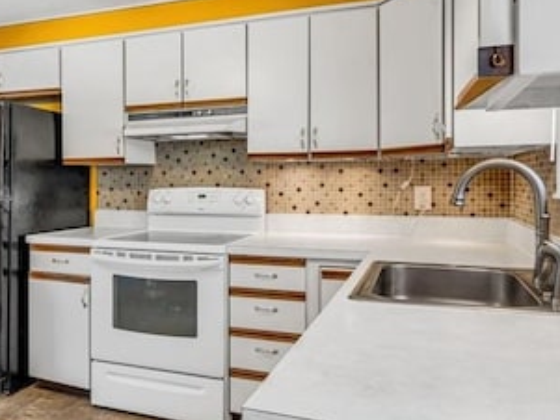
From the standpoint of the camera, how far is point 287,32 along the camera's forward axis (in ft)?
8.86

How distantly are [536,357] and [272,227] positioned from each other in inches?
84.0

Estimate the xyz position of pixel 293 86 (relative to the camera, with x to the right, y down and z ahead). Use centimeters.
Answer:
(6, -68, 272)

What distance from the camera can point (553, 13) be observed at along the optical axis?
0.62m

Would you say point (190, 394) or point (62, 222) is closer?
point (190, 394)

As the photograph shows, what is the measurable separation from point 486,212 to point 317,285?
1.00 m

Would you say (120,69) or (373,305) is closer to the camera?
(373,305)

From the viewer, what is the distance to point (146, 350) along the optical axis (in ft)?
8.64

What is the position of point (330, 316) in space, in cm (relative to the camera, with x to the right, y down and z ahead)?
(11, 24, 124)

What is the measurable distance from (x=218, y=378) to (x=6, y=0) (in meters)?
2.47

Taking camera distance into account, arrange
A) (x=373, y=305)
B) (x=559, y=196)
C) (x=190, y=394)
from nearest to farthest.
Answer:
(x=373, y=305)
(x=559, y=196)
(x=190, y=394)

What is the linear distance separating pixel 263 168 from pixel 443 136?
3.76ft

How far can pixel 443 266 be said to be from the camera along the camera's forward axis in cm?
196

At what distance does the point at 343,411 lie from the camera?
0.76 meters

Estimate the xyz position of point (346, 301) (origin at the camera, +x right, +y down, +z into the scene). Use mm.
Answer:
(167, 234, 1390)

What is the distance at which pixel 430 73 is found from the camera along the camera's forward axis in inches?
92.6

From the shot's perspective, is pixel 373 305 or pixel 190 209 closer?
pixel 373 305

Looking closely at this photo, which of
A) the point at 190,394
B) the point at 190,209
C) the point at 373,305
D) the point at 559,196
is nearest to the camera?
the point at 373,305

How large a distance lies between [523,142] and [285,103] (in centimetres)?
129

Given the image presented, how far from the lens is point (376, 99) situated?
258 centimetres

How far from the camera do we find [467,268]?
1927 mm

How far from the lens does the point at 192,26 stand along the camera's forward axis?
2.85m

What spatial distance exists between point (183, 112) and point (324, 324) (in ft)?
6.58
